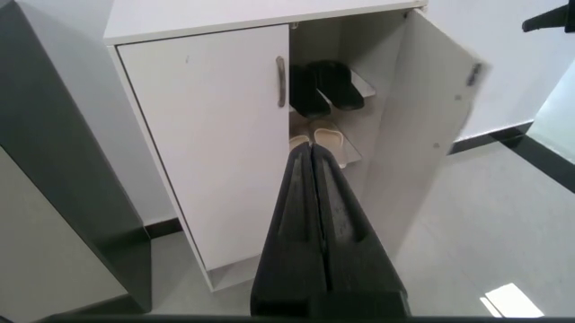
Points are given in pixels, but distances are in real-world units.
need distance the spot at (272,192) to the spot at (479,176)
1003 mm
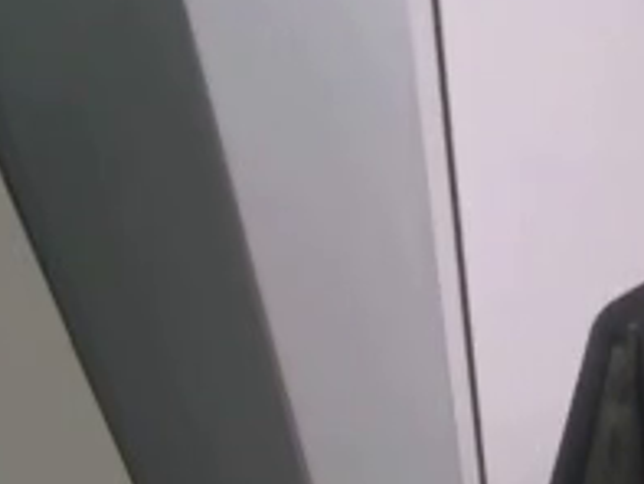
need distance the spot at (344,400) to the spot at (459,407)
398 mm
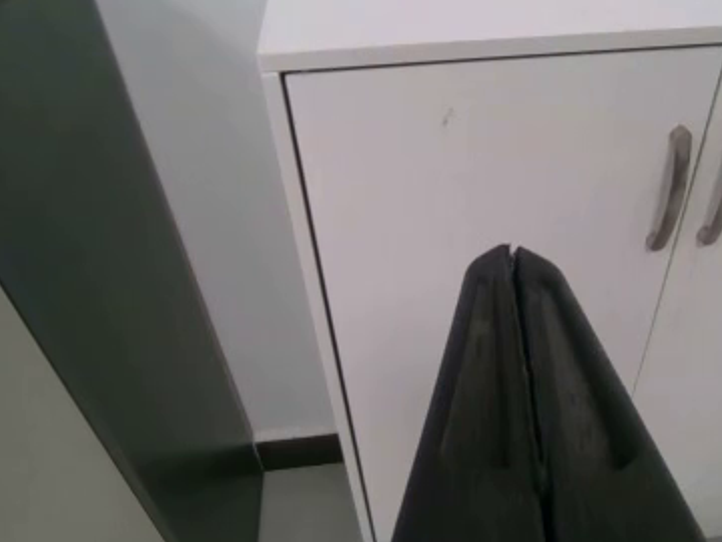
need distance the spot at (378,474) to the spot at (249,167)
349 mm
